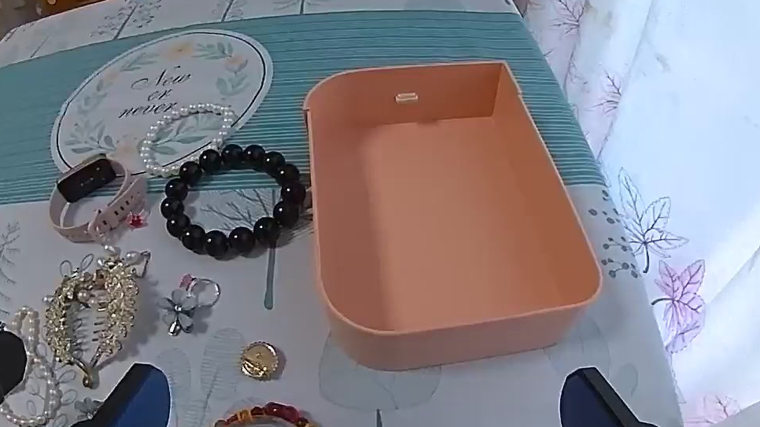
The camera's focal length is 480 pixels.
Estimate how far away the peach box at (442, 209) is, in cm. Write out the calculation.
Actual size ≈ 14.1 cm
Opposite edges: (314, 229), (567, 191)
Size in pixels = √((567 − 314)² + (229 − 191)²) = 256 px
Distance = focal length × actual size ÷ size in pixels = 480 × 14.1 ÷ 256 = 26.4 cm
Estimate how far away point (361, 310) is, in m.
0.251
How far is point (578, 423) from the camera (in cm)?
9.5
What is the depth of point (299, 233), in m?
0.284
